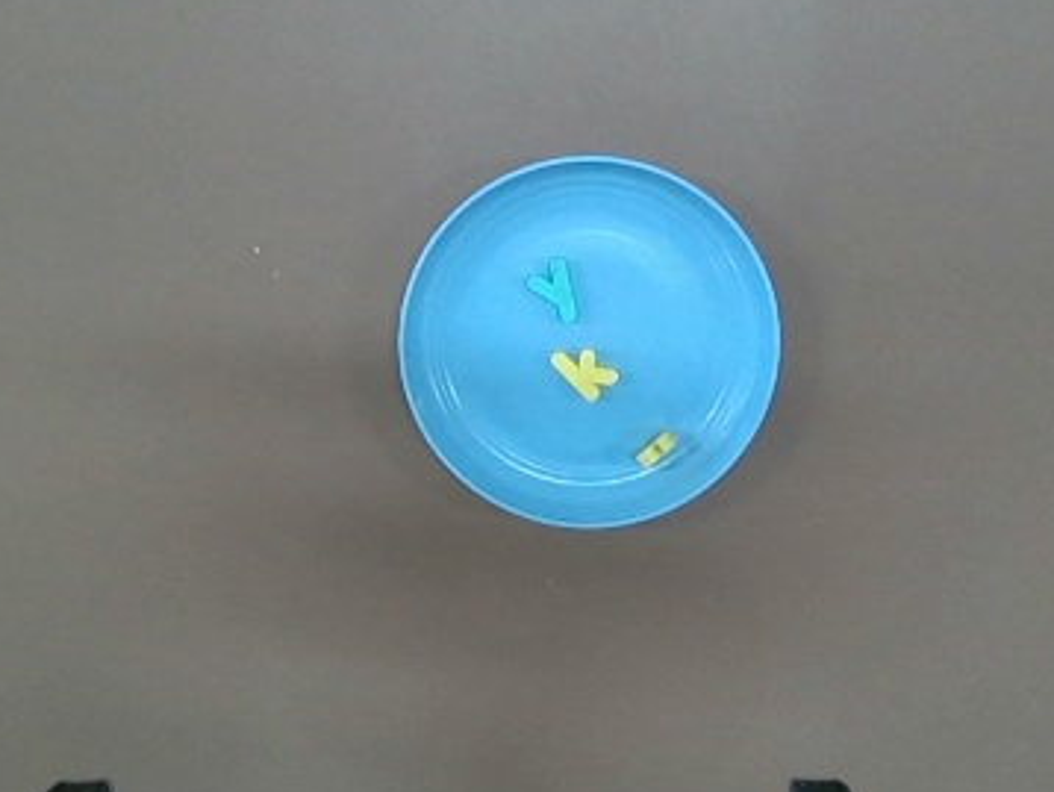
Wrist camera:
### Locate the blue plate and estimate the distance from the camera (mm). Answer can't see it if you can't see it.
(457,393), 614 millimeters

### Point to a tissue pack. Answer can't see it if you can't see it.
can't see it

